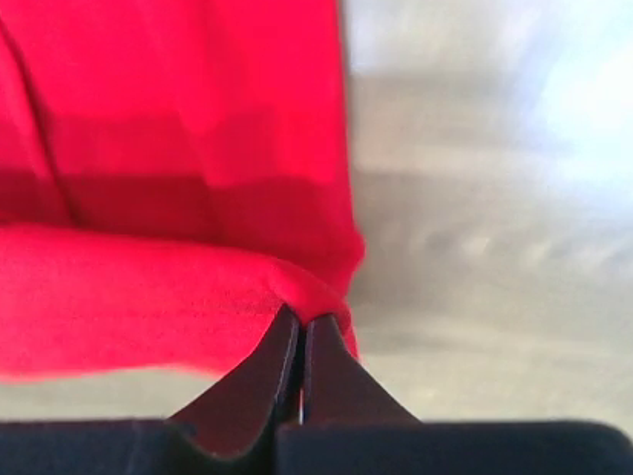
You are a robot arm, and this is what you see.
Would you say pixel column 583, row 85 is behind pixel column 348, row 252, depth-wise, from the camera's view? Return a boolean.
Answer:
false
Find the distance between pixel column 316, row 97 and pixel column 334, row 370.
Answer:
approx. 104 mm
What's the spatial distance between pixel column 245, row 244 and pixel column 104, row 45?
Answer:
approx. 76 mm
Where along the depth axis is pixel column 104, row 45, counting from the camera?
Answer:
approx. 189 mm
From the camera, how far is pixel column 316, row 97?
Answer:
approx. 182 mm
How far into the scene is pixel column 245, row 244, counting from the camera?
Answer:
approx. 198 mm
For this image, determine the depth of pixel column 334, row 370.
Answer:
approx. 100 mm
What's the z-distance of pixel column 233, row 432 from the camera?
Answer:
approx. 74 mm
